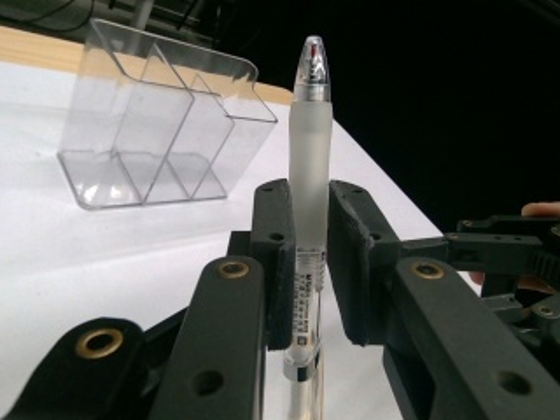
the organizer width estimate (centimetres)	13
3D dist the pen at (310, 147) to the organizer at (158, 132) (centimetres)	16
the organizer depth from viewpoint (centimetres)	23
